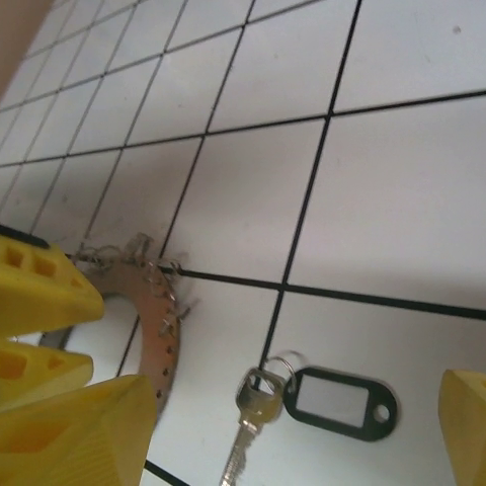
Query: Test item: indicate whether the key is located left or right of the gripper. Reply in plain English.
Result: It's left for the key.
Query: In the end effector's frame, what's the up/down move from the current aim to the key? Reply in plain English.
Result: I'd say 7.0 centimetres down.
Query: How far away from the viewer does the key sit? Reply in plain English.
Result: 17.7 centimetres or so.
